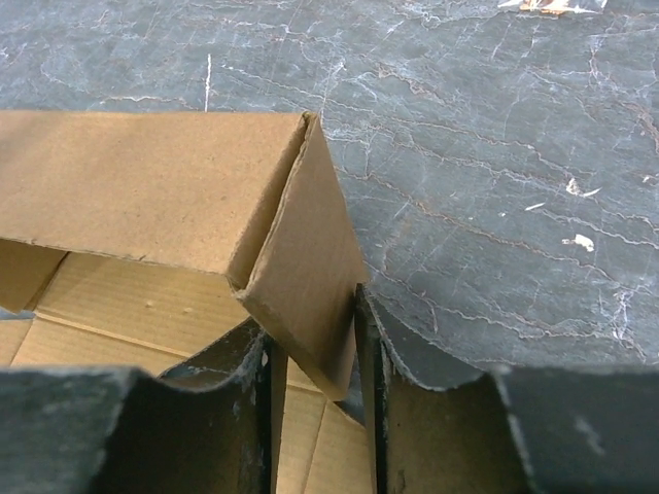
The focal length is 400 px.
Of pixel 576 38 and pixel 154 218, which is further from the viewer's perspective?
pixel 576 38

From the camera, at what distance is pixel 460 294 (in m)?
0.160

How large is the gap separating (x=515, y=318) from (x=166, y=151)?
0.132 meters

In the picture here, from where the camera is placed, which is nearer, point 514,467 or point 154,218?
point 514,467

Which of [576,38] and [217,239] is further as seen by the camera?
[576,38]

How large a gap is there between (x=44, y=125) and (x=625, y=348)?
0.678 feet

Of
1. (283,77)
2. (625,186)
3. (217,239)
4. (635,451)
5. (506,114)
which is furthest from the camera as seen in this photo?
(283,77)

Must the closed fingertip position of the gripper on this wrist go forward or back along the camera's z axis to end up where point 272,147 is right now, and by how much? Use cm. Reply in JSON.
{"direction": "back", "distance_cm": 5.1}

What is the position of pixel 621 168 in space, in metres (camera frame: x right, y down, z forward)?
(0.121, -0.033, 0.164)

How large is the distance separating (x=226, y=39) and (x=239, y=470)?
286 millimetres

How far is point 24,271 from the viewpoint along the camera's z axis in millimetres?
194

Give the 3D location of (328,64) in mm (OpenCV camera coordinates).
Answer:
(1, -109, 239)

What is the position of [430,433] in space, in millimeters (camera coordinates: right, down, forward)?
(14, 24, 53)

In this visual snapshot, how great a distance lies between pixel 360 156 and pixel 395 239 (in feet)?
0.166

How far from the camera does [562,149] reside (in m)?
0.175

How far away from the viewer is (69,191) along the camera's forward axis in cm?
10.6

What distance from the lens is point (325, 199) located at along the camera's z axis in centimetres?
11.4

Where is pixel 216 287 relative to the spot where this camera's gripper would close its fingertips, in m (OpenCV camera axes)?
(-0.049, 0.000, 0.037)

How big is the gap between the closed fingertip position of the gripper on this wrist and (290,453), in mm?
60

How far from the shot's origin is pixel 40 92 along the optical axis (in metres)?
0.319

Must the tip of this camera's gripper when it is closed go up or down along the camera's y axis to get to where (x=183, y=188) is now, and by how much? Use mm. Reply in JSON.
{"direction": "up", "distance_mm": 32}

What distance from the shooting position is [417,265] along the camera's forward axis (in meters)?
0.170

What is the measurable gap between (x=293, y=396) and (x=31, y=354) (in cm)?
13.8

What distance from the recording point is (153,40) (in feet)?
1.001

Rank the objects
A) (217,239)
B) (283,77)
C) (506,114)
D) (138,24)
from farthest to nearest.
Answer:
(138,24) > (283,77) > (506,114) > (217,239)

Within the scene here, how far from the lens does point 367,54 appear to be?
0.234 m
